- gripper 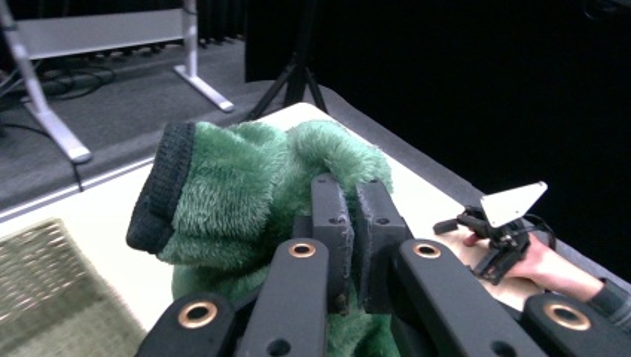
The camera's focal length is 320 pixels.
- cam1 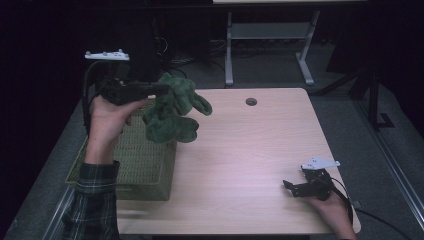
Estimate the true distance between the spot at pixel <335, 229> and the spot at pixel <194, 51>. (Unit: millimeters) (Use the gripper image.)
1929 mm
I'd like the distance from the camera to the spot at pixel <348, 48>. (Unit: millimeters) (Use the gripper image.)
1502 mm
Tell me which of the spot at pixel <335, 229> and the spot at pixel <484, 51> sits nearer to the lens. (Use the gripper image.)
The spot at pixel <335, 229>
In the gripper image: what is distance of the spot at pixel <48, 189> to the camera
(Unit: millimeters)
1162 mm
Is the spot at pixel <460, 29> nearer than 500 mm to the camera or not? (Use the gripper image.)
No
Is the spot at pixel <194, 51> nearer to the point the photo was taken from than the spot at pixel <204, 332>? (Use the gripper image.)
No
